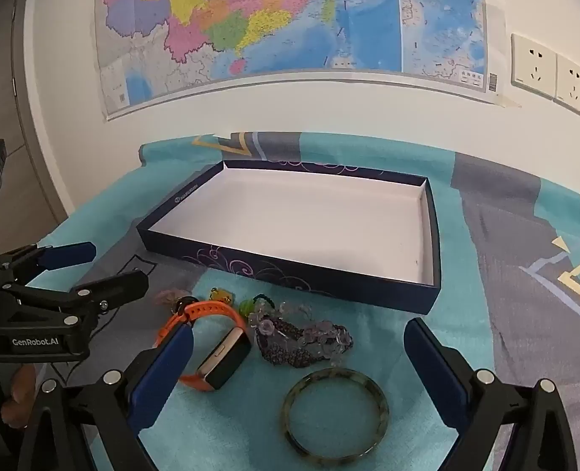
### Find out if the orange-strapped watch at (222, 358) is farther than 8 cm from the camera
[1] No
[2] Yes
[2] Yes

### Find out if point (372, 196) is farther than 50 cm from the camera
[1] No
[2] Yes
[1] No

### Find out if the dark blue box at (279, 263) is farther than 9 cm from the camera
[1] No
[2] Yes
[2] Yes

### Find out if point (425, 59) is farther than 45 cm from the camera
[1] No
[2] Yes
[1] No

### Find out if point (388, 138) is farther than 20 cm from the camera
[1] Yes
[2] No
[1] Yes

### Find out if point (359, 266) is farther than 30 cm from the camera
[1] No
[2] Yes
[1] No

